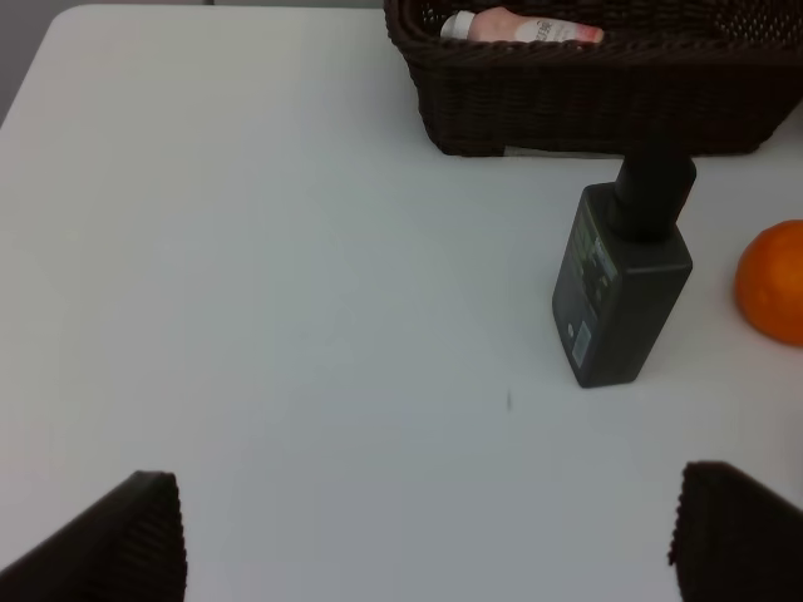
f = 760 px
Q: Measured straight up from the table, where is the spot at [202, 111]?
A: 0.000 metres
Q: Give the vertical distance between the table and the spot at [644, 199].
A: 0.131 metres
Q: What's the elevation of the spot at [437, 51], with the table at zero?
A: 0.107 metres
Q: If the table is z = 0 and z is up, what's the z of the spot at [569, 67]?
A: 0.101 metres
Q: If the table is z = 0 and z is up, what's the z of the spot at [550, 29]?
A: 0.069 metres
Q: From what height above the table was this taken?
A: 0.365 metres
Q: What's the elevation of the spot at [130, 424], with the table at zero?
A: 0.000 metres
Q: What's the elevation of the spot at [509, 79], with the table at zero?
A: 0.085 metres
